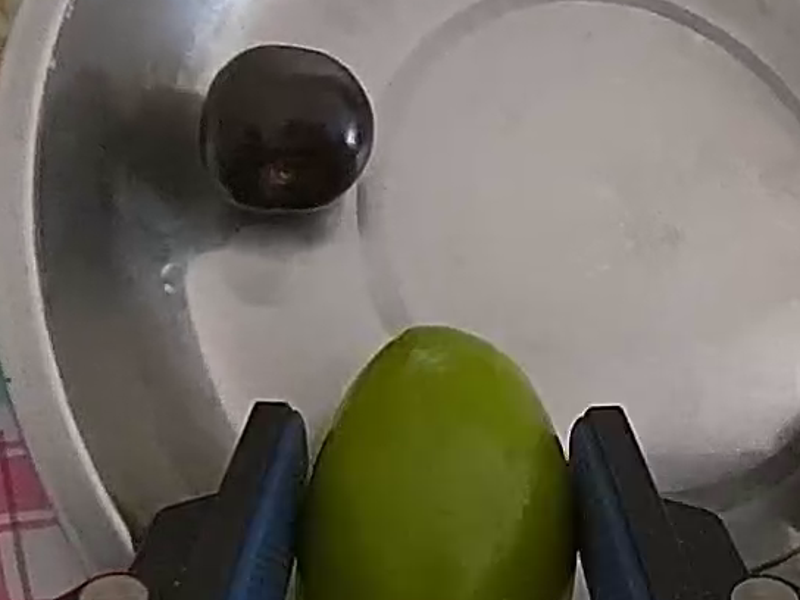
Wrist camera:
(1) Tap the dark plum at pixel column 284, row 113 on its side farthest from the green fruit at pixel column 440, row 499. Does it scoot left or right as the camera sees it?
Solution: right
(2) Dragging a cursor across the photo from the right edge to the left edge, which would it pass first, the dark plum or the green fruit at pixel column 440, row 499?
Solution: the green fruit
(3) If you swept your gaze across the photo from one side edge to the other, which edge, left or right, should you start from to reach the round metal plate at pixel column 661, row 40 as early as possible?
Solution: right
